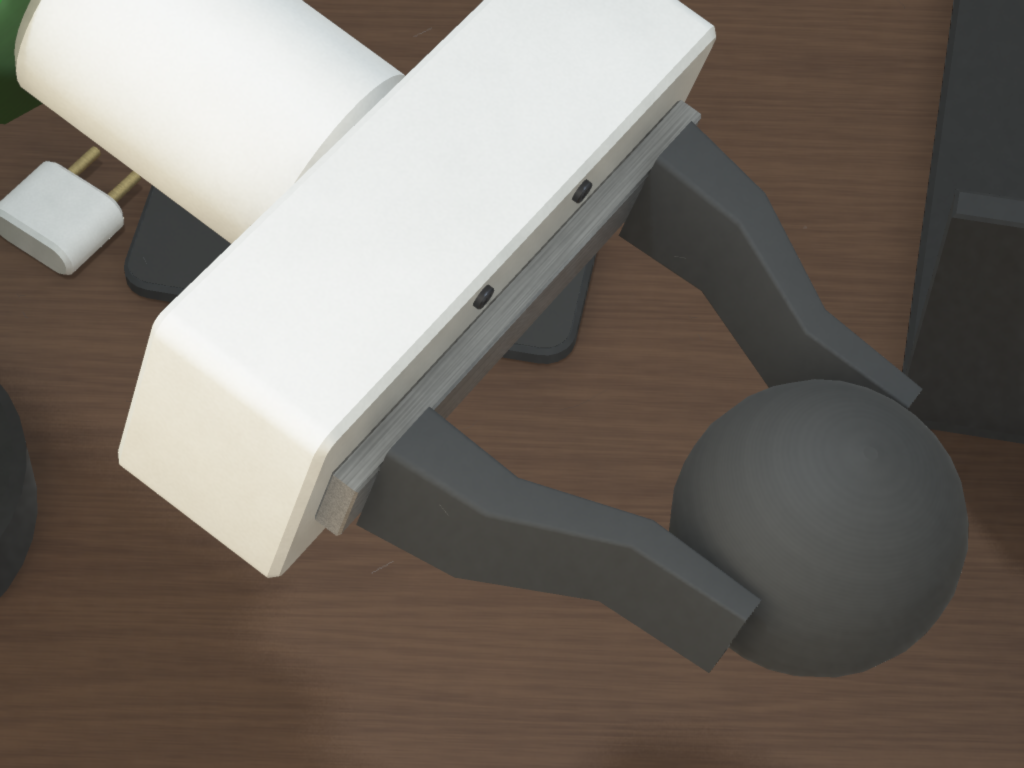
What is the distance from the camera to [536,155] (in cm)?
53.9

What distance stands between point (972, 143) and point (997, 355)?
0.174 m

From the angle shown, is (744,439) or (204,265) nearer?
(744,439)

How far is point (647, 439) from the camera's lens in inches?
37.71

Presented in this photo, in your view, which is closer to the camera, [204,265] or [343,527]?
[343,527]

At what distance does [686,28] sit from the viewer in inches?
22.30

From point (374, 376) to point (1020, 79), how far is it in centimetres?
58.2

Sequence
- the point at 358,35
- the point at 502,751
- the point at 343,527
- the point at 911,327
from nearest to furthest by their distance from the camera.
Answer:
the point at 343,527 < the point at 502,751 < the point at 911,327 < the point at 358,35

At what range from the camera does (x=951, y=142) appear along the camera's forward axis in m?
1.018

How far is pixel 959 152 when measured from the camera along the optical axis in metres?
1.015

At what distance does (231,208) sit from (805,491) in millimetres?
123

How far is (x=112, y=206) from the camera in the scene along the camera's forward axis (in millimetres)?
996

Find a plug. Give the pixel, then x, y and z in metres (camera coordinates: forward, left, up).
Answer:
(62, 214), at (0.991, 0.157, 0.059)

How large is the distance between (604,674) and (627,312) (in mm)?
144

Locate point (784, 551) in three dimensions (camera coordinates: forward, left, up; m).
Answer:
(0.515, -0.049, -0.030)

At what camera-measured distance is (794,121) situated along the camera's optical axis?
103.9 cm

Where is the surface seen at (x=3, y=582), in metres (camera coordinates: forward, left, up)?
(0.913, 0.163, -0.064)

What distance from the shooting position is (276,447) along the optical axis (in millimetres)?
501
